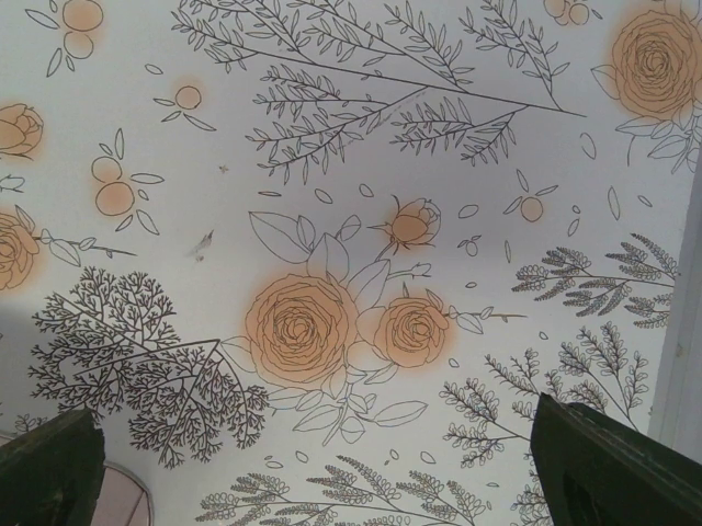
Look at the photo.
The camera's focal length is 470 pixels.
<question>How far is point <106, 22> from where the picture was taken?</question>
<answer>15.1 cm</answer>
<question>Give the depth of point <68, 408> relative to the camera.</question>
<answer>15.2 cm</answer>
<question>Camera-to-point <406, 29> range?</question>
<answer>17.2 cm</answer>
<question>Estimate how far from the lens point <12, 214> is.</question>
<answer>14.7 cm</answer>
